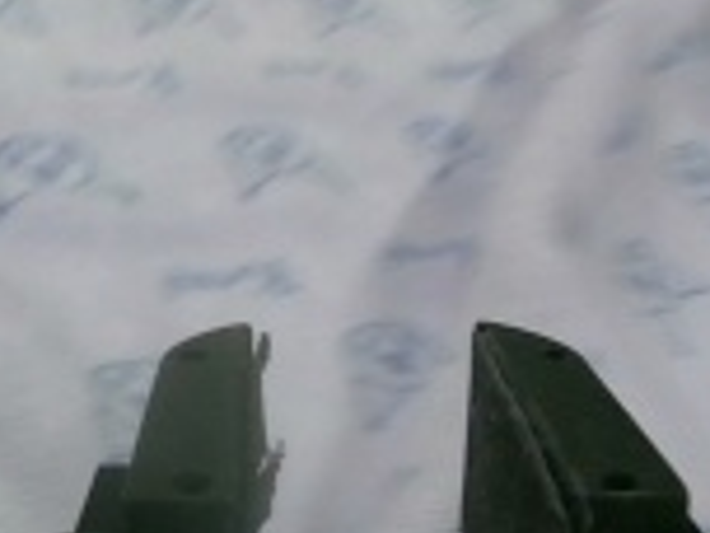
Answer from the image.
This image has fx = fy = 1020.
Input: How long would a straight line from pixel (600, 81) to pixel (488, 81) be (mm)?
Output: 37 millimetres.
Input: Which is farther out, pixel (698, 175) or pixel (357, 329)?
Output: Pixel (698, 175).
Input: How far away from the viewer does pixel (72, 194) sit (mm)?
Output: 198 millimetres.
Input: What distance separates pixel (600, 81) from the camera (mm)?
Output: 305 millimetres.
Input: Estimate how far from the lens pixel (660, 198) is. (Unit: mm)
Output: 280 millimetres.
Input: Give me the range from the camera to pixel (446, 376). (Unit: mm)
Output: 202 millimetres.
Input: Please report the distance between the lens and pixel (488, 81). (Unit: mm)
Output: 290 millimetres.
